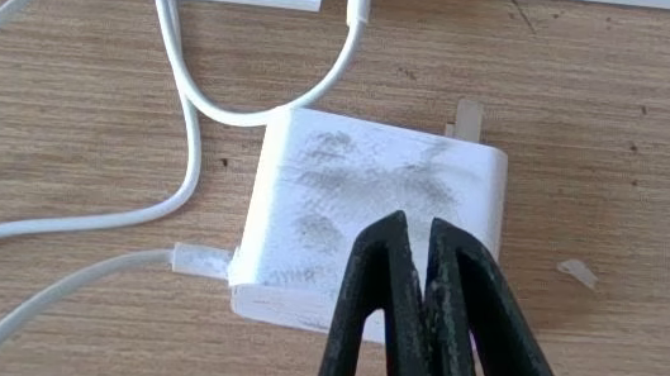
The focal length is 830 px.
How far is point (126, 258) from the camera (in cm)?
19.8
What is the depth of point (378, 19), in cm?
23.0
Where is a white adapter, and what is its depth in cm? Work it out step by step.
Position in the image: (348, 169)
Endpoints: (246, 222), (502, 212)
Size in the image = sqrt((502 - 246)^2 + (222 - 212)^2) = 256 px
True size ≈ 5.7 cm
Depth = focal length * true size / size in the image = 830 * 5.7 / 256 = 18.5 cm
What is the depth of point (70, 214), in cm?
20.3
